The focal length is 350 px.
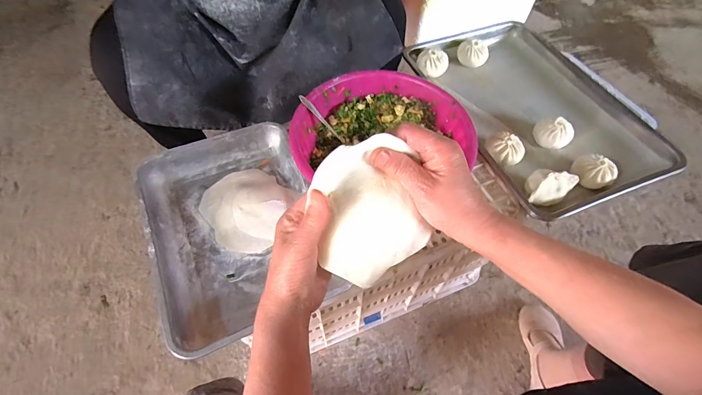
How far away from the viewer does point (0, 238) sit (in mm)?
959

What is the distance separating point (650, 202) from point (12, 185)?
6.221 ft

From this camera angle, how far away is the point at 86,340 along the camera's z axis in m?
0.82

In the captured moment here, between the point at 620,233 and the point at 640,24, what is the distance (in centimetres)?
161.4

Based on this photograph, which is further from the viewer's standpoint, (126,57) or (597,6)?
(597,6)

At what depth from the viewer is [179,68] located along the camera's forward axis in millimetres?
765

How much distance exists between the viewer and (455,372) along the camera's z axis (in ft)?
2.63

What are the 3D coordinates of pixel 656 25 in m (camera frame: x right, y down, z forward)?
(1.632, -0.921, 1.885)

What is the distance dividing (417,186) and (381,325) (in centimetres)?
62.6

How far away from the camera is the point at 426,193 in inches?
12.04

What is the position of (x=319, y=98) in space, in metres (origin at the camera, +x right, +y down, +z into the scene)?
(-0.062, -0.197, 0.701)

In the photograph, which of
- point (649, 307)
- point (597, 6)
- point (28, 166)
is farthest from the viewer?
point (597, 6)

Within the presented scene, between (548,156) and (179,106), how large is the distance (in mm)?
846

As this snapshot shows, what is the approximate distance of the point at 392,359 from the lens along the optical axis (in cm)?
81.2

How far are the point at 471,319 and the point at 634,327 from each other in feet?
2.01

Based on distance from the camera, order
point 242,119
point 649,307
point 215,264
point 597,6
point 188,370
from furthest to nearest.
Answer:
point 597,6 → point 242,119 → point 188,370 → point 215,264 → point 649,307

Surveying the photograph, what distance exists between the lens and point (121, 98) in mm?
793

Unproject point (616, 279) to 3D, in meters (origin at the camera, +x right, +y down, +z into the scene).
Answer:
(0.218, 0.067, 0.289)

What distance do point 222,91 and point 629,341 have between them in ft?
2.90

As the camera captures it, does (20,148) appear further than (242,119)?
Yes

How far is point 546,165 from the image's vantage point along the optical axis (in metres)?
0.79

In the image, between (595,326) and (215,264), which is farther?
(215,264)

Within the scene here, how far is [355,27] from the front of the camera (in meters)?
0.83
